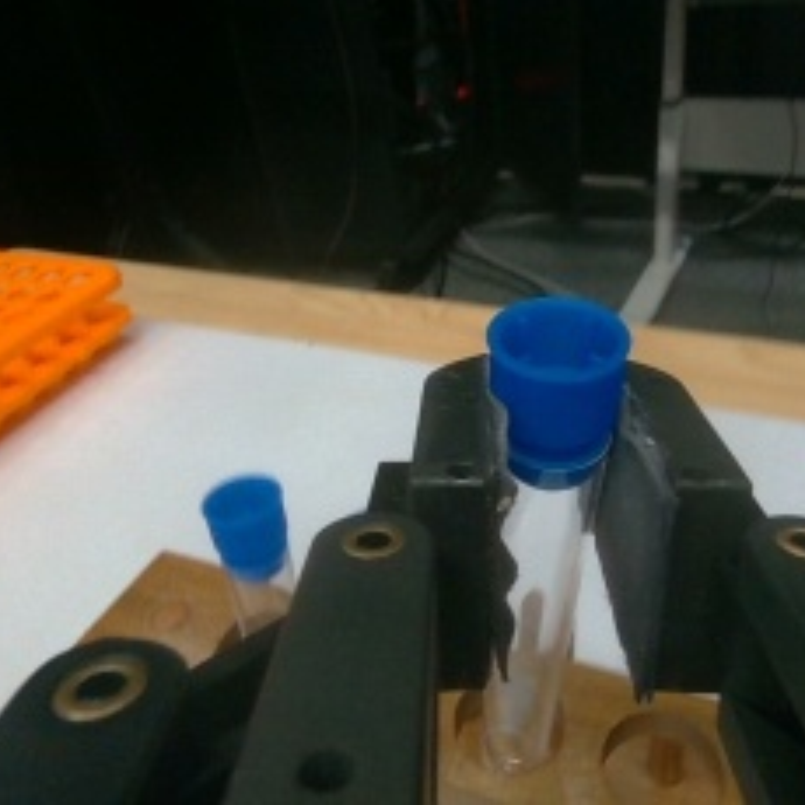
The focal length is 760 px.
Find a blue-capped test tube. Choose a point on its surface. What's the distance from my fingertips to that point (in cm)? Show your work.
Where the fingertips would meet: at (531, 428), depth ≈ 11.2 cm
Blue-capped test tube: at (243, 502), depth ≈ 15.7 cm
Ahead = object depth - fingertip depth = 15.7 - 11.2 = 4.5 cm
Right of the fingertips ≈ -5.6 cm
Down from the fingertips ≈ 1.8 cm
Straight-line distance = √(ahead² + right² + down²) = √(4.5² + (-5.6)² + 1.8²) = 7.4 cm
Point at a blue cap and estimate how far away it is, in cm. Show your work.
Position in the image: (558, 337)
Edges: (558, 299), (558, 484)
Apparent span = 484 - 299 = 185 px
Actual span ≈ 2.0 cm
Depth = focal length × actual span / apparent span = 760 × 2.0 / 185 = 8.2 cm
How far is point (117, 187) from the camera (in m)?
1.548
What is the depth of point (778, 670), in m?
0.061
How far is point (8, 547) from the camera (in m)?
0.331
